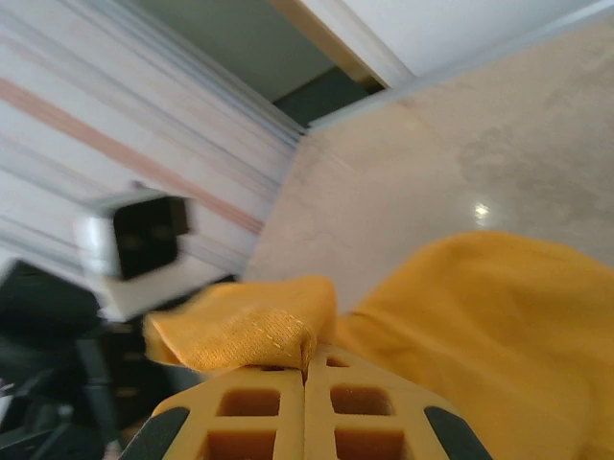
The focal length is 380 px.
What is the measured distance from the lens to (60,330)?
230 millimetres

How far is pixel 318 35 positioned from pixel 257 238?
442mm

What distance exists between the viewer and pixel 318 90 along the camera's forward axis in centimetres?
307.8

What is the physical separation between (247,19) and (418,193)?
283.7 cm

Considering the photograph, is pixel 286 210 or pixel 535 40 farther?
pixel 286 210

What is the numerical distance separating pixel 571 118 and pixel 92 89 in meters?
0.749

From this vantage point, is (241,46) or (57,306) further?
(241,46)

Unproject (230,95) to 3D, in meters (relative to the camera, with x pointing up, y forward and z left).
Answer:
(0.292, 0.831, 0.163)

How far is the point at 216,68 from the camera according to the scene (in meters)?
0.800

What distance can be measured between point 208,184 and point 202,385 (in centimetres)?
77.9

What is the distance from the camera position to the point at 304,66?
10.248ft

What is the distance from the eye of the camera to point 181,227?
8.45 inches

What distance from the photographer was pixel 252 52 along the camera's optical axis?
123.38 inches

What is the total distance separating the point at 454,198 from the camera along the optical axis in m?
0.441

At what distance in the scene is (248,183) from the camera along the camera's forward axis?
86.8 centimetres

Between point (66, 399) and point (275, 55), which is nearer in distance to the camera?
point (66, 399)

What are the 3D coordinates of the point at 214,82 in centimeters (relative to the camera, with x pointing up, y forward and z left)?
(31.2, 81.2, 19.5)

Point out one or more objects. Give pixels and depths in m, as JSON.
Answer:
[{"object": "t-shirt", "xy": [240, 331], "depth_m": 0.086}]
